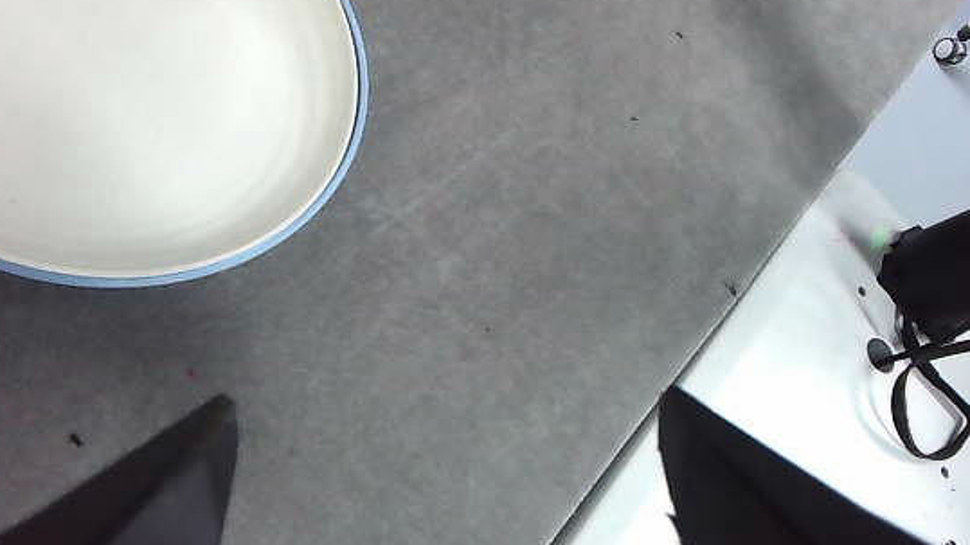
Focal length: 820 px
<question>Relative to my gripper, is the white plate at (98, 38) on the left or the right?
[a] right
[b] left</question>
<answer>[b]</answer>
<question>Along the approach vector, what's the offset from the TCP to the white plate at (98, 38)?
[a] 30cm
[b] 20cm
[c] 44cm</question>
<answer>[b]</answer>
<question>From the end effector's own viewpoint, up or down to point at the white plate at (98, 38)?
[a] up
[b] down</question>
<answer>[a]</answer>
